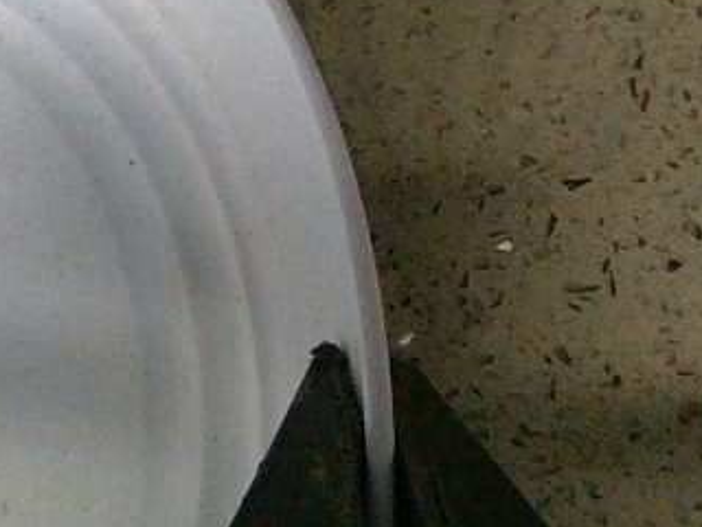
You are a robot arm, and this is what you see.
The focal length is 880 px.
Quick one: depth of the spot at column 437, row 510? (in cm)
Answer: The spot at column 437, row 510 sits about 7.8 centimeters away.
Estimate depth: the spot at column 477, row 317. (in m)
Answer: Depth: 0.125 meters.
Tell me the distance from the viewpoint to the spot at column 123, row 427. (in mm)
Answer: 120 millimeters or so.
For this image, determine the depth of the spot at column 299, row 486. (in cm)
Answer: The camera is 7.8 centimeters from the spot at column 299, row 486.
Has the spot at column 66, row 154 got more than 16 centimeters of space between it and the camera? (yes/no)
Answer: No.
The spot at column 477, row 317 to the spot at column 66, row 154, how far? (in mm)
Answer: Just about 63 millimeters.
